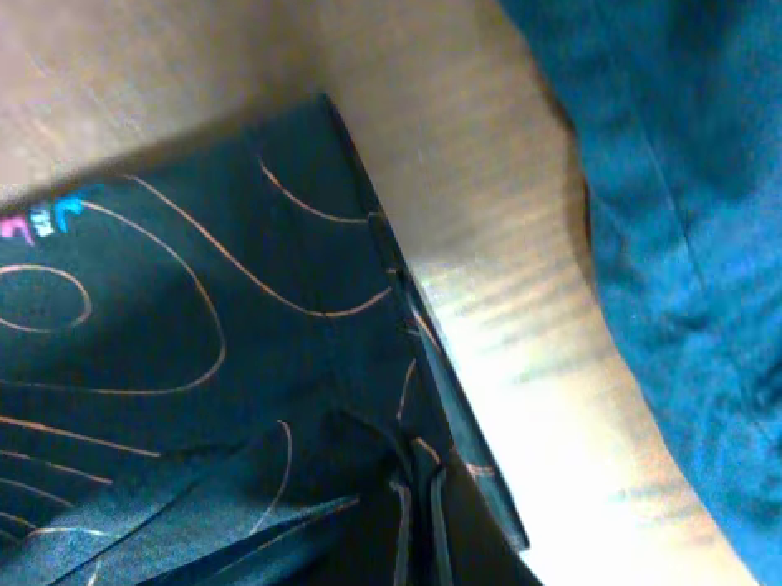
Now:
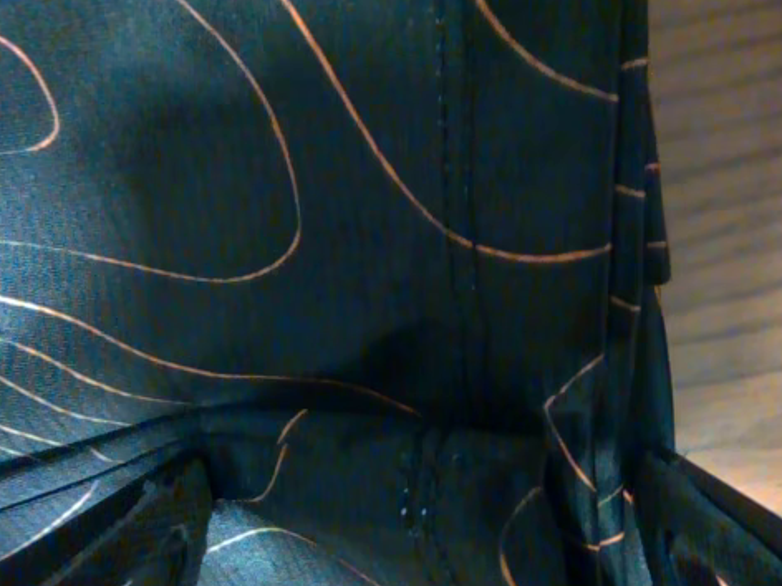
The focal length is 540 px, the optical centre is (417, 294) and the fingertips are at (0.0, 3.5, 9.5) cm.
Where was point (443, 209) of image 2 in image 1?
[302, 301]
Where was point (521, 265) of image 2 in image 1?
[352, 315]
